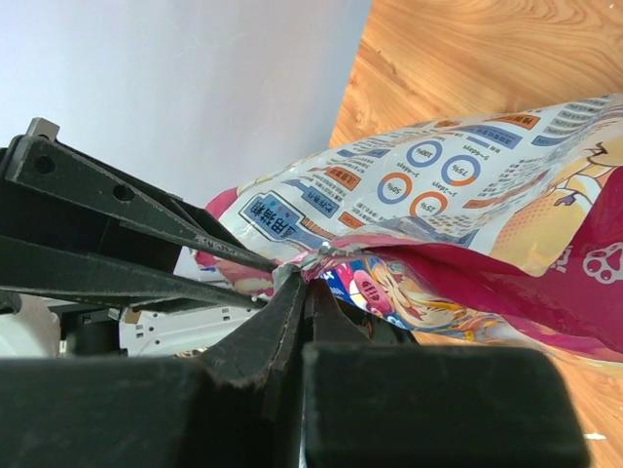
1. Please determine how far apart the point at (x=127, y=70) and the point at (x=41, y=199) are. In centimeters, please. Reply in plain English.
I get 50.0 cm.
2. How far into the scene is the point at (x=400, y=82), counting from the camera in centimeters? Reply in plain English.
The point at (x=400, y=82) sits about 55.3 cm away.
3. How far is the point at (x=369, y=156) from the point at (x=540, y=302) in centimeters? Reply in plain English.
Roughly 17.1 cm.
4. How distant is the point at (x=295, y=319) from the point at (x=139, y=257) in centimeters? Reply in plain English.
13.6 cm or so.
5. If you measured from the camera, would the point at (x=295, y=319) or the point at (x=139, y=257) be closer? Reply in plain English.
The point at (x=295, y=319), it seems.
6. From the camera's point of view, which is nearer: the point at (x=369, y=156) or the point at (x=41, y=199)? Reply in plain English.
Should be the point at (x=41, y=199).
